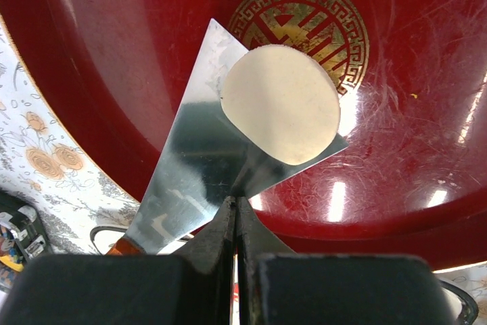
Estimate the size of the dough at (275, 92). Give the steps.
Actual span ≈ 4.4 cm
Edges: (240, 59), (329, 144)
Span in the image = √((329 − 240)² + (144 − 59)²) = 123 px
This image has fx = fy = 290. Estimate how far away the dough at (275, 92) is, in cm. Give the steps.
Distance from the camera = focal length × actual span / span in the image = 290 × 4.4 / 123 = 10.4 cm
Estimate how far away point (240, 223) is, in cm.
10.4
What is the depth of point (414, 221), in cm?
18.5
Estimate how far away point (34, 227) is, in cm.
34.7
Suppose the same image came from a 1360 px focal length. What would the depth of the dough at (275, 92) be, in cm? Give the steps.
Distance from the camera = focal length × actual span / span in the image = 1360 × 4.4 / 123 = 48.7 cm
